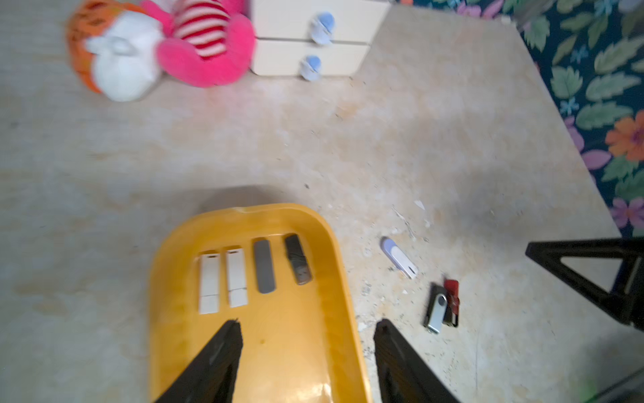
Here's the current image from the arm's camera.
Prompt: How far do I shift left or right to line up with the yellow tray at <300, 363> (metres)?
Response: My estimate is 0.013 m to the left.

Prompt: How far is the yellow tray at <300, 363> from me, looking through this camera (metres)?
Response: Roughly 0.243 m from the viewpoint.

Prompt: For pointing straight at the yellow tray at <300, 363>, is the needed shift up or down in the camera frame?
Response: Looks like down.

